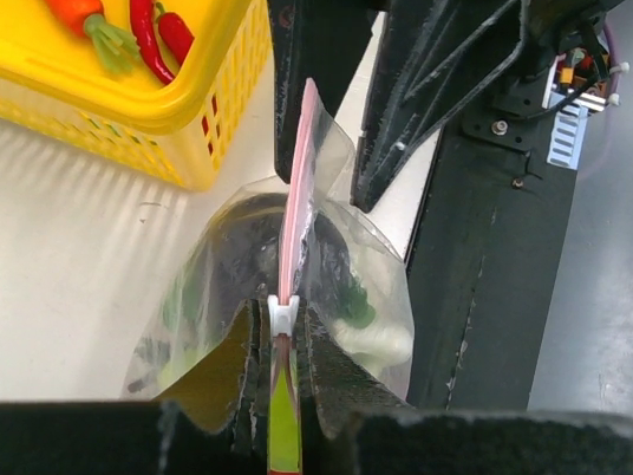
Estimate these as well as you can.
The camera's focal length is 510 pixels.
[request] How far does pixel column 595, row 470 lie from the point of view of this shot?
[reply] 1.1 inches
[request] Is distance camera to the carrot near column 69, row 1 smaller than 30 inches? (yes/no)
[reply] yes
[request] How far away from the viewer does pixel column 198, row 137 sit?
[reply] 12.4 inches
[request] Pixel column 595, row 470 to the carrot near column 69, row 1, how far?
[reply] 21.2 inches
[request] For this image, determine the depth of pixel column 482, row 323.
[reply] 18.2 inches
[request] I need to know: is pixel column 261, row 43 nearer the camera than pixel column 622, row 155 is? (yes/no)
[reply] yes
